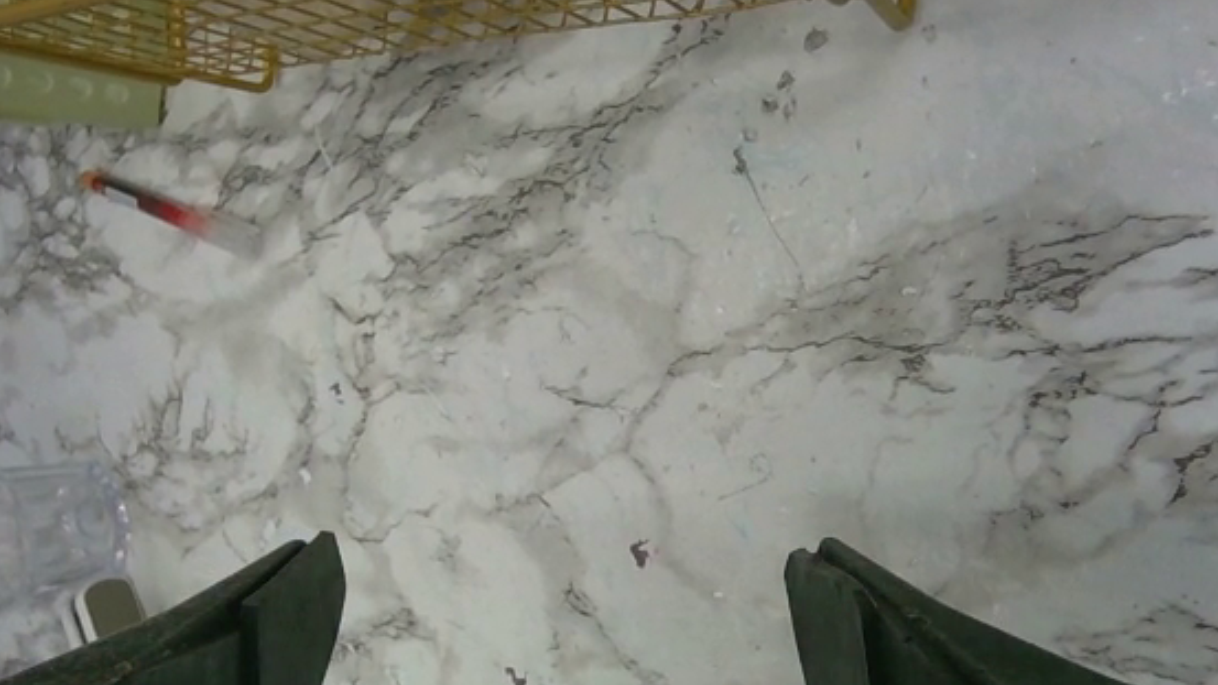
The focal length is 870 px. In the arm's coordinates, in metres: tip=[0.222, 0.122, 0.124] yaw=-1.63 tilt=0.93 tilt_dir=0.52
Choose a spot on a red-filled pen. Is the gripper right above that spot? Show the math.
Red-filled pen: pixel (221, 230)
Spot straight below the gripper: (822, 468)
Offset right in the image ≈ -0.260 m
Offset up in the image ≈ 0.084 m
Image right, in the arm's axes = (cos(yaw), sin(yaw)) = (cos(-1.63), sin(-1.63)) = (-0.059, -0.998)
Image up, in the arm's axes = (-sin(yaw), cos(yaw)) = (0.998, -0.059)
Move = offset right × image right + offset up × image up = -0.260 × (-0.059, -0.998) + 0.084 × (0.998, -0.059) = (0.099, 0.255) m
Target = tip + move = (0.222, 0.122) + (0.099, 0.255) = (0.321, 0.377) m
Distance to move = √(0.099² + 0.255²) = 0.274 m
Lined up (within 0.02 m)? 0.274 ≥ 0.02, so no
